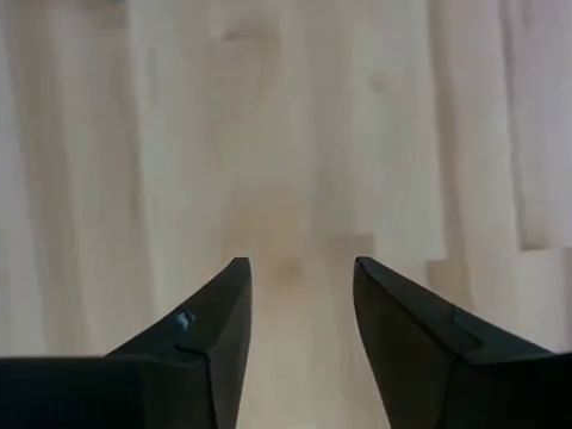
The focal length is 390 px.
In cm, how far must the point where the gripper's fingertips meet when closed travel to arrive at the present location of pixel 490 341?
5.2

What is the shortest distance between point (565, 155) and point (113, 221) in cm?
27.2

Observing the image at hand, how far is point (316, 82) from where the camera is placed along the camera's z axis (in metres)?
0.228

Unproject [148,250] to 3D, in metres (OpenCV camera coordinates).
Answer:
(-0.082, 0.022, 0.230)

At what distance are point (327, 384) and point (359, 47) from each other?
202 mm

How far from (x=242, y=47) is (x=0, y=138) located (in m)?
0.154

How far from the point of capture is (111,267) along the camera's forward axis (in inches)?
9.04

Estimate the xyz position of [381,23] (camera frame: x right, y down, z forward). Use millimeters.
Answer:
(56, -112, 228)

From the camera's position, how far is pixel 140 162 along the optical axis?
22.8 centimetres

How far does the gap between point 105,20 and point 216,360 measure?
234mm

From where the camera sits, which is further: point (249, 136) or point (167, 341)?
point (249, 136)

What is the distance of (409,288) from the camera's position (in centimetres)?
8.6

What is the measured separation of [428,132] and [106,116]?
0.191 meters

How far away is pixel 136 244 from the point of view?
0.230 metres

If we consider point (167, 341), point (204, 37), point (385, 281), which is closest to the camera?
point (167, 341)

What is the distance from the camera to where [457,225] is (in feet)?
0.765

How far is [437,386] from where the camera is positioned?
0.217 feet

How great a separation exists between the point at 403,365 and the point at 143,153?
7.72 inches

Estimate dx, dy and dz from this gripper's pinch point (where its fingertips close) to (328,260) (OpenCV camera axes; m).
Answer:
(0.017, 0.009, 0.123)

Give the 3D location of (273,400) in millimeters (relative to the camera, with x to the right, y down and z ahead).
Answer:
(-8, 113, 234)

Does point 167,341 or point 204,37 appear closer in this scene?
point 167,341

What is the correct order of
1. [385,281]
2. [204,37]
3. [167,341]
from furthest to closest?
[204,37]
[385,281]
[167,341]

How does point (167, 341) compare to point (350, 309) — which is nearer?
point (167, 341)

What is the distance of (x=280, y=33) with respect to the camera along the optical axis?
227 mm

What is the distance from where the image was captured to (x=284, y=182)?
0.230 meters

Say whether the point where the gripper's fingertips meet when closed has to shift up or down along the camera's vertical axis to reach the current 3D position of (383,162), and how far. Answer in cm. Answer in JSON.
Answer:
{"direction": "up", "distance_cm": 4.9}

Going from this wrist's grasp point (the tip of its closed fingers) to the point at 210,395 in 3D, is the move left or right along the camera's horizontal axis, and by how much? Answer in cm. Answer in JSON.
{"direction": "left", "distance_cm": 1.9}
